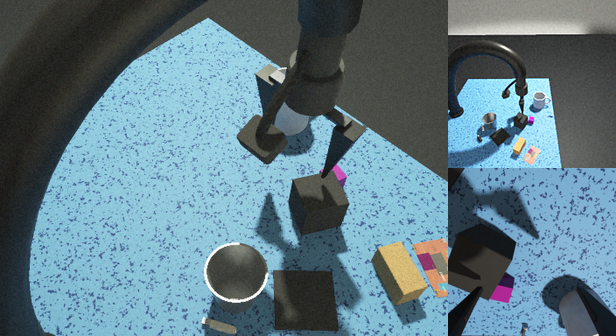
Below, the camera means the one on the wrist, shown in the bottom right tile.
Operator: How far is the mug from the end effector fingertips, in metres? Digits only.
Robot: 0.114
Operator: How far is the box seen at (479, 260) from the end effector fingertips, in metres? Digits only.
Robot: 0.063
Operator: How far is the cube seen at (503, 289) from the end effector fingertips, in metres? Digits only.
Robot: 0.077
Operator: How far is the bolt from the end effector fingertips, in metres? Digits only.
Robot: 0.174
